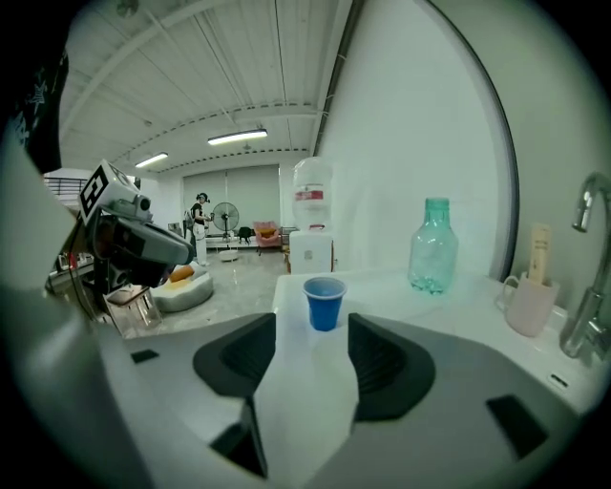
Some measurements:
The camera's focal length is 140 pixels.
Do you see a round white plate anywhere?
no
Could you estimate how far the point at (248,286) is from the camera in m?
about 2.01 meters
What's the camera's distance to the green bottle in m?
about 0.29 meters
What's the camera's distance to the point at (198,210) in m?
about 2.61 meters
